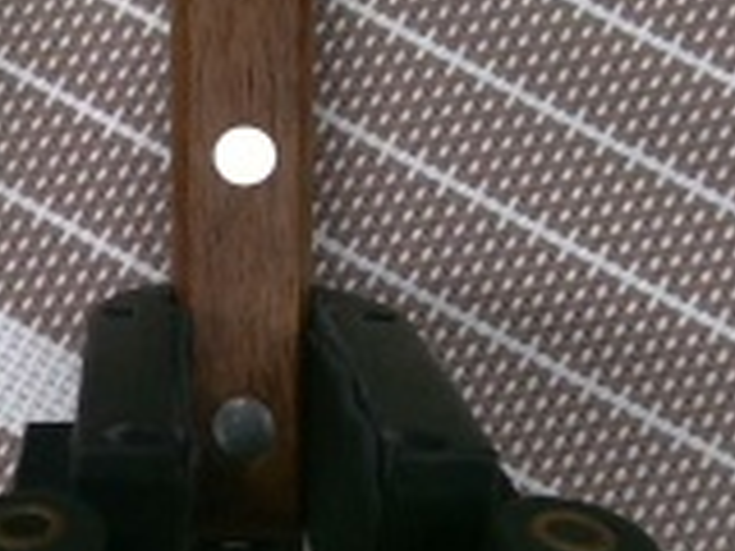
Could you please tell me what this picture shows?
A dark gripper is holding a brown wooden piece with round metal rivets above a woven, striped surface.

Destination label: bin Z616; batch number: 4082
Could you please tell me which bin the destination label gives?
The destination label gives bin Z616.

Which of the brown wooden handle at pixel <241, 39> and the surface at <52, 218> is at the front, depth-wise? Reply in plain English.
The brown wooden handle at pixel <241, 39>, by the look of it.

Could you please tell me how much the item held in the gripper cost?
Sorry, I can't tell from the photo.

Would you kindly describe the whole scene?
Two black gripper fingers reach up from the bottom of the view and hold a brown wooden strip between them. The strip has two round rivets, one of which looks bright white. Behind it is a brownish woven surface with pale flecks and diagonal white lines.

